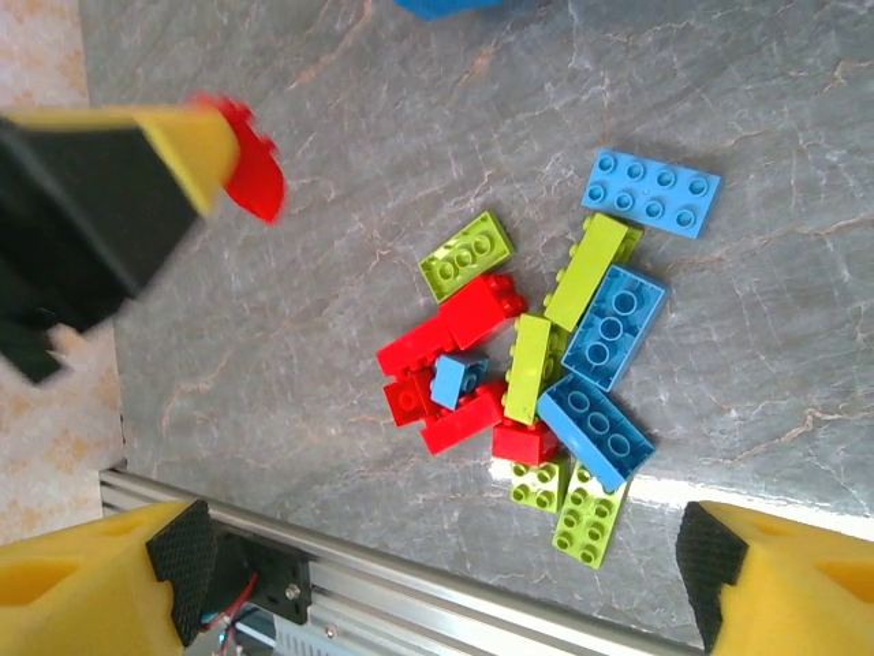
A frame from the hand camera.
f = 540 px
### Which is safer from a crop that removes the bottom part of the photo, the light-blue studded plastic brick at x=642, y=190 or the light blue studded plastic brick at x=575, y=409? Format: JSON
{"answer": "the light-blue studded plastic brick"}

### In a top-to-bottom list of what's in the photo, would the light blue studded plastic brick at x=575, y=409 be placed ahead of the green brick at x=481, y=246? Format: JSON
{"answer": "no"}

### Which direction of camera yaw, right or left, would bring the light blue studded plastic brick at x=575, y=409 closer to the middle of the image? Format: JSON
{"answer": "right"}

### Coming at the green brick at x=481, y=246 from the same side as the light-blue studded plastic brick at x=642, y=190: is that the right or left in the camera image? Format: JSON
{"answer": "right"}

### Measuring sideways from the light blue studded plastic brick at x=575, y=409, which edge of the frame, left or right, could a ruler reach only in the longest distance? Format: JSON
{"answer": "left"}

